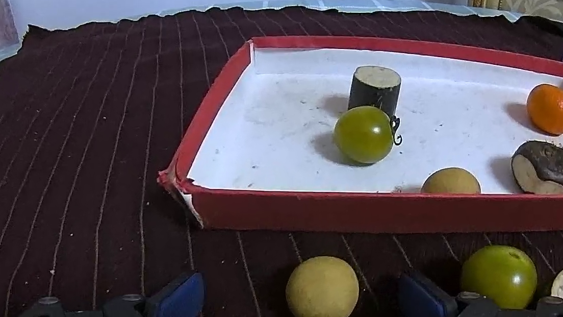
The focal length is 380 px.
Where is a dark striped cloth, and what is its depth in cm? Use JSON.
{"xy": [37, 193], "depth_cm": 20.6}
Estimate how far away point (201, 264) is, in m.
0.17
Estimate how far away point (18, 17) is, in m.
0.79
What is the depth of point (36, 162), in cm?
23.3
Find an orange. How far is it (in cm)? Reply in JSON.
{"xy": [549, 106], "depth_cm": 23.5}
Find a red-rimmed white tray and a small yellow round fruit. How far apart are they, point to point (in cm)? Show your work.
Red-rimmed white tray: at (258, 161), depth ≈ 22.6 cm
Small yellow round fruit: at (323, 288), depth ≈ 13.4 cm
Gap in the image plane ≈ 6.1 cm
Depth gap = 22.6 - 13.4 = 9.2 cm
Straight-line distance = √(gap in the image plane² + depth gap²) = √(6.1² + 9.2²) = 11.0 cm
